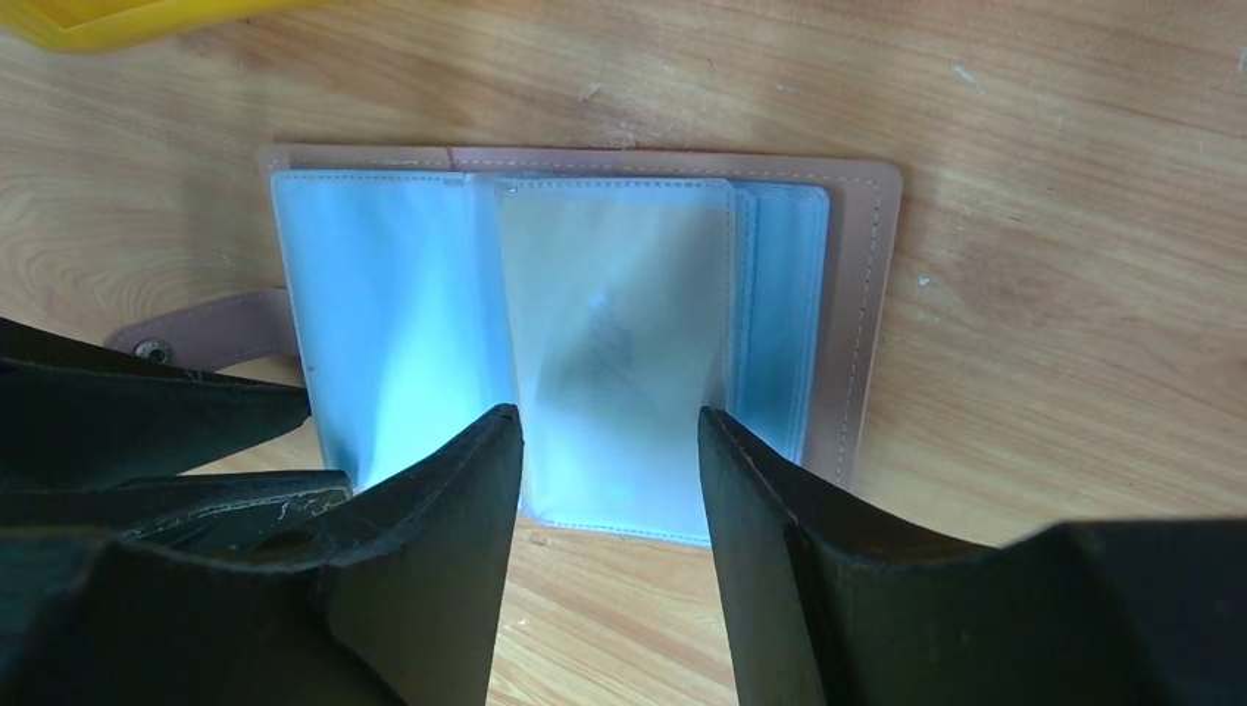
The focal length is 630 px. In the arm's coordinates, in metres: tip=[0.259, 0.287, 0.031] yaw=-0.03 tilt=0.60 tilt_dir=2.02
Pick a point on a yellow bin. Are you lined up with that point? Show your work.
Yellow bin: pixel (93, 33)
Going straight down, the gripper lands at: (604, 409)
Error right in the image ≈ -0.108 m
Error up in the image ≈ 0.088 m
Image right, in the arm's axes = (cos(yaw), sin(yaw)) = (cos(-0.03), sin(-0.03)) = (1.000, -0.030)
Image up, in the arm's axes = (-sin(yaw), cos(yaw)) = (0.030, 1.000)
Move = error right · image right + error up · image up = -0.108 · (1.000, -0.030) + 0.088 · (0.030, 1.000) = (-0.105, 0.091) m
Target = tip + move = (0.259, 0.287) + (-0.105, 0.091) = (0.154, 0.378) m
Distance to move = √((-0.105)² + 0.091²) = 0.139 m
Lined up (within 0.02 m)? 0.139 ≥ 0.02, so no
